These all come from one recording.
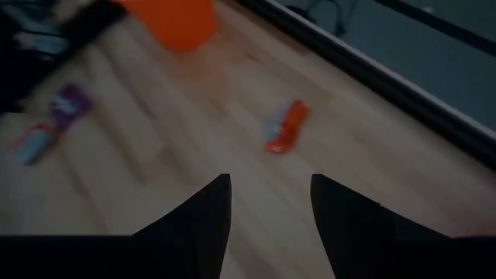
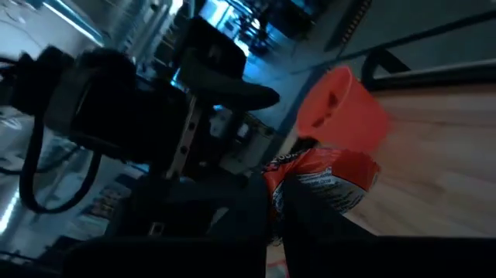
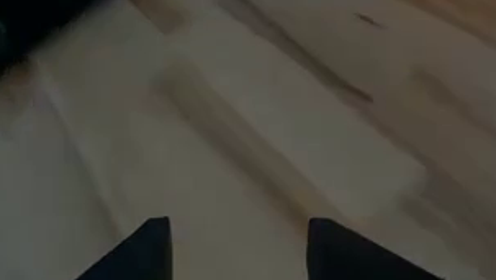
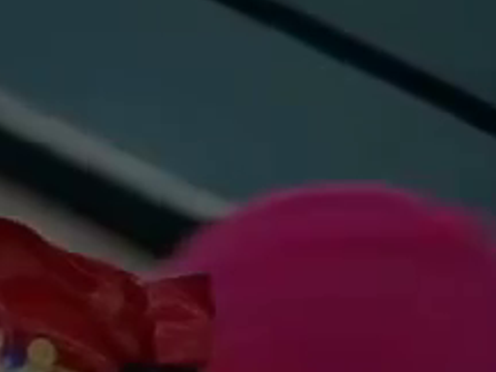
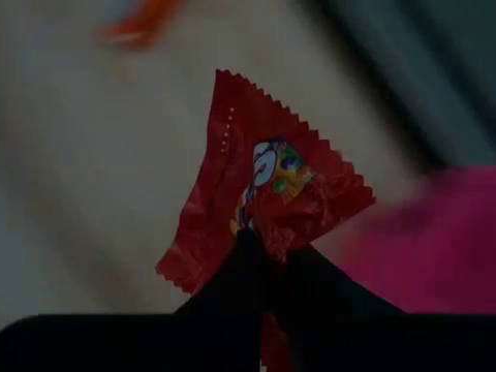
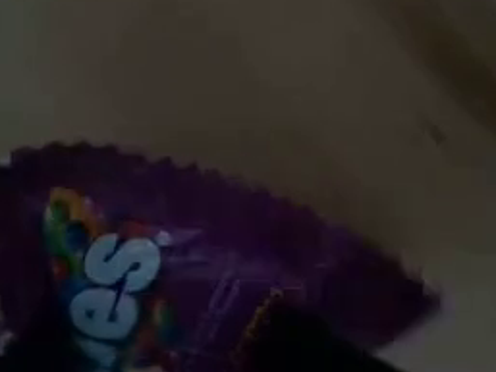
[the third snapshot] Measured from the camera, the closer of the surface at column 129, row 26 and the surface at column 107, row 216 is the surface at column 107, row 216.
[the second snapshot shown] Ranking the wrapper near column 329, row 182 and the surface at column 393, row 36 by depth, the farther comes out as the surface at column 393, row 36.
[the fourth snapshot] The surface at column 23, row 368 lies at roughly 10.8 cm from the camera.
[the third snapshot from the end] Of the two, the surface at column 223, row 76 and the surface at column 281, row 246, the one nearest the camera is the surface at column 281, row 246.
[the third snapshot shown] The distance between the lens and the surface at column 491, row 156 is 23.9 cm.
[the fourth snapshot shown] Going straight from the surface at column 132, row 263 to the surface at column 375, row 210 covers 12.3 cm.
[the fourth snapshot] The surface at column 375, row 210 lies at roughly 25.4 cm from the camera.
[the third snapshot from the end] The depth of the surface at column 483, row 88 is 175.1 cm.
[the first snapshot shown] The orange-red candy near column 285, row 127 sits 32.3 cm from the camera.
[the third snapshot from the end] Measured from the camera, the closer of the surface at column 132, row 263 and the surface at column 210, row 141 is the surface at column 132, row 263.
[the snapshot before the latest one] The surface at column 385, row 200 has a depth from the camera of 29.5 cm.
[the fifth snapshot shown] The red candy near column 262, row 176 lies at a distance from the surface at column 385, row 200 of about 22.4 cm.
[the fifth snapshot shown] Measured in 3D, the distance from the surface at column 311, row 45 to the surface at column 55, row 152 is 22.3 cm.
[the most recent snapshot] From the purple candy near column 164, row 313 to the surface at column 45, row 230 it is 2.2 cm.
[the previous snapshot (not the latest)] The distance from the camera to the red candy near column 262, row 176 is 10.3 cm.
